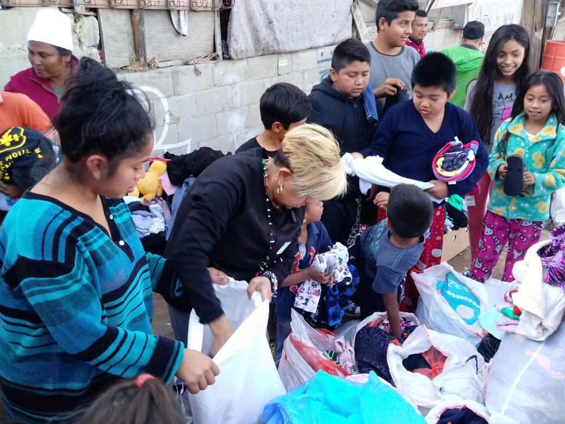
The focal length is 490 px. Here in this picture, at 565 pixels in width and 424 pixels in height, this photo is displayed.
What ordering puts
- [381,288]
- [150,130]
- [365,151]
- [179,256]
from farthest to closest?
[365,151]
[381,288]
[179,256]
[150,130]

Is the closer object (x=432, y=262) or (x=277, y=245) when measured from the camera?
(x=277, y=245)

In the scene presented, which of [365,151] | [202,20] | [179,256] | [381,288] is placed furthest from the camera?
[202,20]

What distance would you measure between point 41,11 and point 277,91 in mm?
1583

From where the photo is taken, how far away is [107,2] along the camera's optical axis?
3.76 meters

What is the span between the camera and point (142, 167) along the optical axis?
136 centimetres

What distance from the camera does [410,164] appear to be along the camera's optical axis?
118 inches

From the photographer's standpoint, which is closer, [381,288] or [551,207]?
[381,288]

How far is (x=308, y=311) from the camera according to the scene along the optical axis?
2652 millimetres

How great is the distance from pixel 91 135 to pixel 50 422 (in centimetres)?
78

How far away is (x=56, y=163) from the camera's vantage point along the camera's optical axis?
6.73ft

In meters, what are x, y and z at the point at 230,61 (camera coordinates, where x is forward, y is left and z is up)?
(4.77, 0.50, 1.47)

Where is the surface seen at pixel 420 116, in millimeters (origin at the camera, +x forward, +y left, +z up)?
(2982, -844, 582)

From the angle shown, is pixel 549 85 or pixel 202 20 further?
pixel 202 20

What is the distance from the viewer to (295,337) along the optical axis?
2.38 metres

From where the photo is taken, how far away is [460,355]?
2431 millimetres

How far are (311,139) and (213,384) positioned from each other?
0.88m

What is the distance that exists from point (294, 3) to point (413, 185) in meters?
3.39

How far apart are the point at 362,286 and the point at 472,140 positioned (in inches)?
44.1

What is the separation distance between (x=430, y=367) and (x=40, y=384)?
1.84 m

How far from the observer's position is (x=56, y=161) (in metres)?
2.08

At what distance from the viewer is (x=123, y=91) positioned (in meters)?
1.27

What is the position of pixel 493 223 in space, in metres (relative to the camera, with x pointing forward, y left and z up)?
(3.38, -1.45, -0.08)
